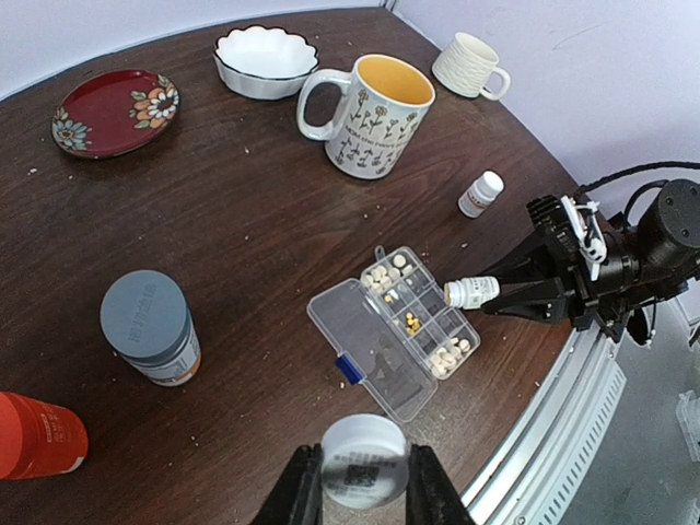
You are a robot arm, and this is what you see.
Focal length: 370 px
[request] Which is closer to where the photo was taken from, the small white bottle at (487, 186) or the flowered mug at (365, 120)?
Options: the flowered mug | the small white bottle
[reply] the flowered mug
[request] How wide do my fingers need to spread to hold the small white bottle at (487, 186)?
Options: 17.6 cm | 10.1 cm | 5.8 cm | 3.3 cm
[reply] 3.3 cm
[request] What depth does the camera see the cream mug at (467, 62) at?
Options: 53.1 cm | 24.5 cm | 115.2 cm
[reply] 53.1 cm
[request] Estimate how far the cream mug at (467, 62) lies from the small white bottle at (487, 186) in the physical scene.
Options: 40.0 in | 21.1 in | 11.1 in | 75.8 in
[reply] 11.1 in
